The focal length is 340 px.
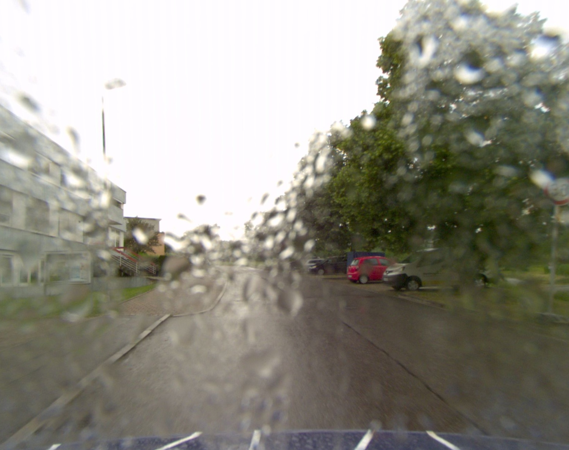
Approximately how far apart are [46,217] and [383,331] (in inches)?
820

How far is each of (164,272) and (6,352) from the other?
912 inches

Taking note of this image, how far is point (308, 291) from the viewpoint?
16717mm

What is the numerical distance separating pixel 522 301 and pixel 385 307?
4227 mm

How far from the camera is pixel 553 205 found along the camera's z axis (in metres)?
6.92

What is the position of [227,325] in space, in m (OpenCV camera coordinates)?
(-1.54, 2.68, 8.63)

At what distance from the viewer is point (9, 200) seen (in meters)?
16.6

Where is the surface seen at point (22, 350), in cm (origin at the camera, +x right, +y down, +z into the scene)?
(-495, 235, 576)

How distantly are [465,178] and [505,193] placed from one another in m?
1.13

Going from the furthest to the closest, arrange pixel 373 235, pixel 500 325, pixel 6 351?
pixel 373 235 > pixel 500 325 > pixel 6 351

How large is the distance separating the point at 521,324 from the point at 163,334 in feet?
27.0

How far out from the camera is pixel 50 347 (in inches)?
234

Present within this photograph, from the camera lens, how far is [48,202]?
19.7m

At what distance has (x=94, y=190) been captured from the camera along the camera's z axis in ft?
85.7

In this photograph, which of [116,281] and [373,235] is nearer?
[373,235]

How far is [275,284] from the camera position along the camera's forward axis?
74.2ft

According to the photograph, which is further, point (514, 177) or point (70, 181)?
point (70, 181)

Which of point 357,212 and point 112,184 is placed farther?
point 112,184

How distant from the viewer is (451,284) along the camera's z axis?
14.1 meters

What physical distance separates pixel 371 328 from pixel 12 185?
18995 mm

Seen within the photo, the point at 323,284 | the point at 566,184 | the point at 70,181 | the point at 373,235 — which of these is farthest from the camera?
the point at 70,181

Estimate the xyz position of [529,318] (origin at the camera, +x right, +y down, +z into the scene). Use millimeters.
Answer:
(5897, 2307, 8449)

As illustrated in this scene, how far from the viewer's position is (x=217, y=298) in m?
14.2
